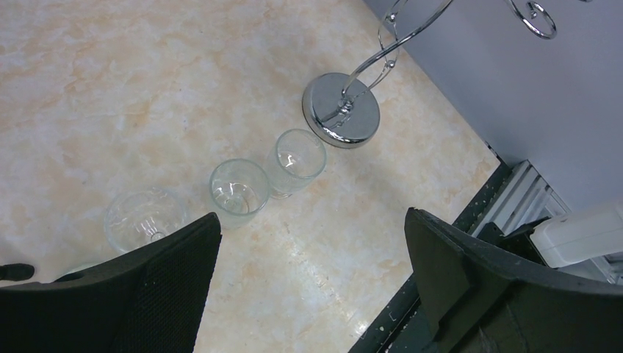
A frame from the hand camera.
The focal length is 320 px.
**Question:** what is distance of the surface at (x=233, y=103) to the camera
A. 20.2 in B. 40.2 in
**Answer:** A

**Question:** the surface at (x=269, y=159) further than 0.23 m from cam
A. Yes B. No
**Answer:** A

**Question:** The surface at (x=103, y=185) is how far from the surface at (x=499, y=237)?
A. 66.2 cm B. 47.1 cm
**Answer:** A

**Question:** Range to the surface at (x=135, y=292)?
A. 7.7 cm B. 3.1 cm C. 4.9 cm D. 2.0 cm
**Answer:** A

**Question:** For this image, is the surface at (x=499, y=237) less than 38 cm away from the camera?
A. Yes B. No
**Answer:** B

